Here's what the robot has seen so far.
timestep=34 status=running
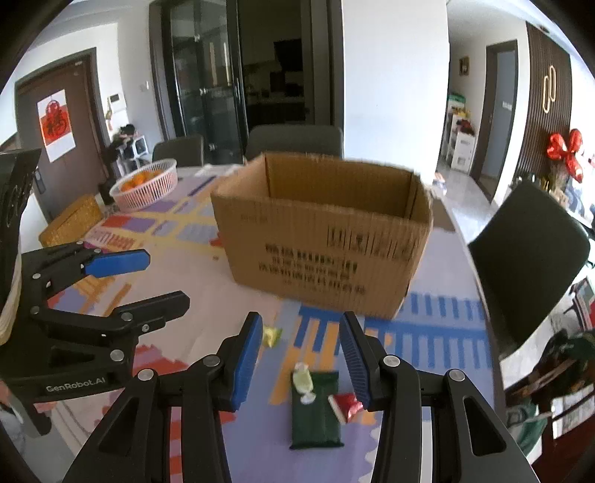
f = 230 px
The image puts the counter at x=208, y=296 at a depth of 0.32 m.
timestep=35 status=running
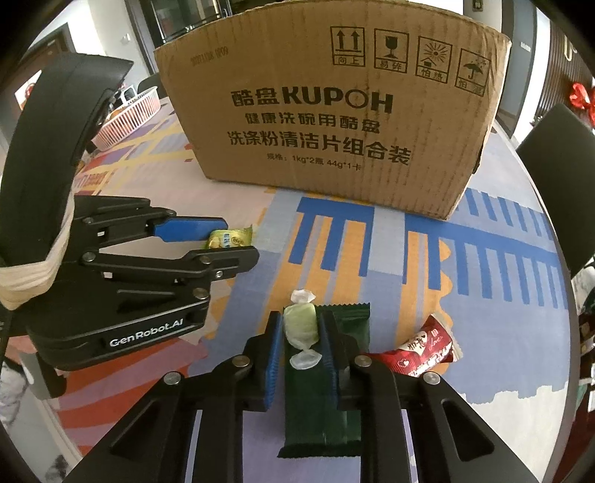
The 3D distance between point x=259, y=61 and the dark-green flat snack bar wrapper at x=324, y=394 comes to 0.19 m.
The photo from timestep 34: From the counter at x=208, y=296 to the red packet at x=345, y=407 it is 0.24 m.
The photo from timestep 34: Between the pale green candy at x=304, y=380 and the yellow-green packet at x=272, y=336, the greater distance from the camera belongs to the yellow-green packet.
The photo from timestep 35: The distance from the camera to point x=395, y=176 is 0.14 m.
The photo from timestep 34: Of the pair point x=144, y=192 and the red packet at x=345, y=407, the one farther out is point x=144, y=192.
